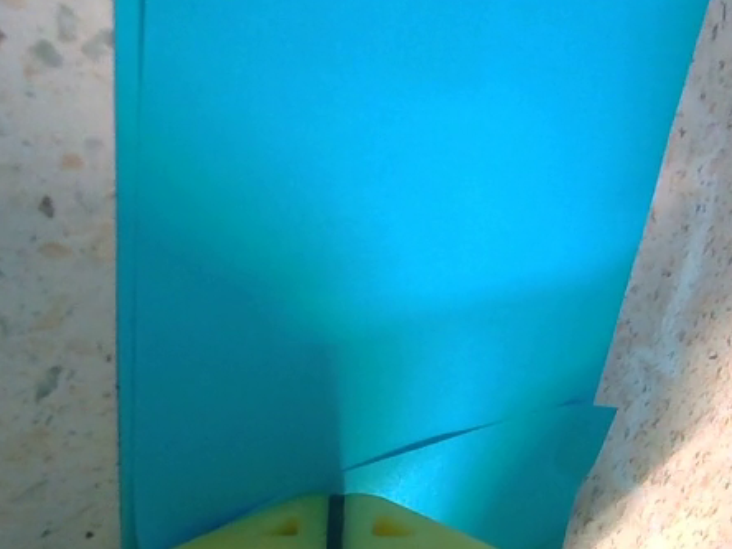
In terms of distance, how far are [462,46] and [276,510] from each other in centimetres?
6.2

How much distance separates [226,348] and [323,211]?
1.9 centimetres

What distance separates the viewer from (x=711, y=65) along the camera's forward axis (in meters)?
0.125

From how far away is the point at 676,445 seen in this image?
0.183 meters

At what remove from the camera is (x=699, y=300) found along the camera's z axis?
0.523ft

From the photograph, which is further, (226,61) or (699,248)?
(699,248)

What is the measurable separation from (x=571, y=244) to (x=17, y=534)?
3.49 inches

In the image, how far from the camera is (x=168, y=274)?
64mm

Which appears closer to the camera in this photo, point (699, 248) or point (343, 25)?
point (343, 25)

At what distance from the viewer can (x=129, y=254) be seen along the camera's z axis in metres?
0.061

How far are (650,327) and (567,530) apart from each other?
2.01 inches

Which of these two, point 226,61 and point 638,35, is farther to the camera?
point 638,35

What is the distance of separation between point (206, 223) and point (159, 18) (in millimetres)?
19

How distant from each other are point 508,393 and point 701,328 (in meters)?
0.082

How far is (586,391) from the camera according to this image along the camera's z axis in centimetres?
13.0

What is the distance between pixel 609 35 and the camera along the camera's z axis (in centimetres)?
9.7

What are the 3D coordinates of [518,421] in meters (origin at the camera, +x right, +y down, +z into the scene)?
(0.027, 0.026, 0.117)

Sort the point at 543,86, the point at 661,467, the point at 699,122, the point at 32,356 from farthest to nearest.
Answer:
the point at 661,467
the point at 699,122
the point at 543,86
the point at 32,356

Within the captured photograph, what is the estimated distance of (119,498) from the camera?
0.069 meters

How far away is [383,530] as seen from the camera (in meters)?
0.078

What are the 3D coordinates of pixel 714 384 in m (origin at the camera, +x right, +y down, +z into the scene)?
(0.099, 0.031, 0.186)

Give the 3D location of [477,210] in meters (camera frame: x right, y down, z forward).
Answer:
(0.015, -0.009, 0.090)

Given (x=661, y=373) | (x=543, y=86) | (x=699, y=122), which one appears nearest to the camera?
(x=543, y=86)
